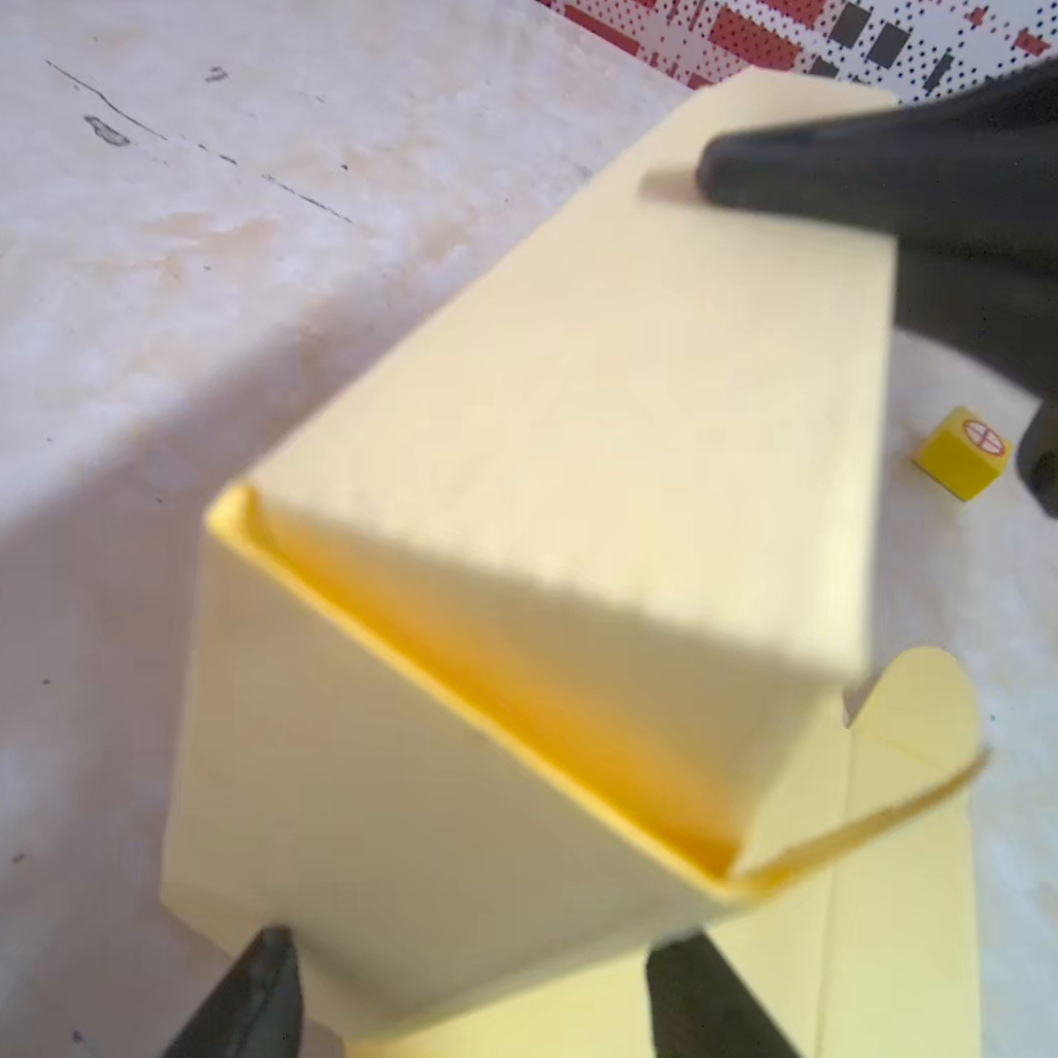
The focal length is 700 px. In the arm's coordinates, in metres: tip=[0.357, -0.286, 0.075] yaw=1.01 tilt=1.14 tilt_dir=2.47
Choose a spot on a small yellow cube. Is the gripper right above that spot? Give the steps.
Small yellow cube: at (974, 466)
Spot straight below the gripper: (400, 1034)
Offset right in the image ≈ 0.238 m
Offset up in the image ≈ 0.200 m
Image right, in the arm's axes = (cos(yaw), sin(yaw)) = (cos(1.01), sin(1.01)) = (0.532, 0.847)
Image up, in the arm's axes = (-sin(yaw), cos(yaw)) = (-0.847, 0.532)
Move = offset right × image right + offset up × image up = 0.238 × (0.532, 0.847) + 0.200 × (-0.847, 0.532) = (-0.043, 0.308) m
New position = tip + move = (0.357, -0.286) + (-0.043, 0.308) = (0.314, 0.022) m
Length of the move = √((-0.043)² + 0.308²) = 0.311 m
Lined up (within 0.02 m)? 0.311 ≥ 0.02, so no
